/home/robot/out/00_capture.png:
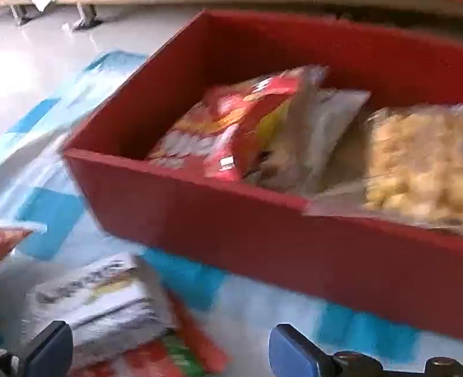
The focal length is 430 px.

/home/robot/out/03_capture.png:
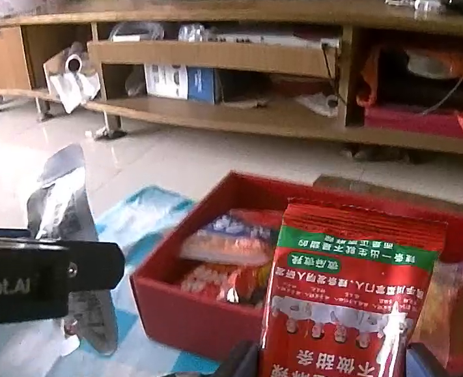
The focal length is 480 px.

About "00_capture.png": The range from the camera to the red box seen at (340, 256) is 18 centimetres.
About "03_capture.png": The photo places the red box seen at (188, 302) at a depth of 35 centimetres.
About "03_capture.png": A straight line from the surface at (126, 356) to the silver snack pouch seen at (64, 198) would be 24 centimetres long.
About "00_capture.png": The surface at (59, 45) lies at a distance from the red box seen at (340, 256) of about 120 centimetres.
